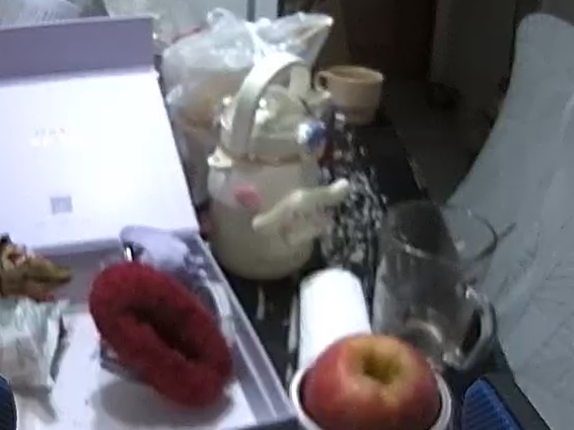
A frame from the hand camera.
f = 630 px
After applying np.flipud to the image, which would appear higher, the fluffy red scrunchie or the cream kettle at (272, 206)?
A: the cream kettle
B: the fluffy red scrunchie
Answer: B: the fluffy red scrunchie
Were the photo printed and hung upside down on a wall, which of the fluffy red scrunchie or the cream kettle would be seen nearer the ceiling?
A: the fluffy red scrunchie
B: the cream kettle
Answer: A: the fluffy red scrunchie
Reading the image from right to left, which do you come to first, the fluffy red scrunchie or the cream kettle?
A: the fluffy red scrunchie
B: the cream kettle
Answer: B: the cream kettle
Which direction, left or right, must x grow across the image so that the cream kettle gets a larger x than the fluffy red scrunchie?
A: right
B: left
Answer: A: right
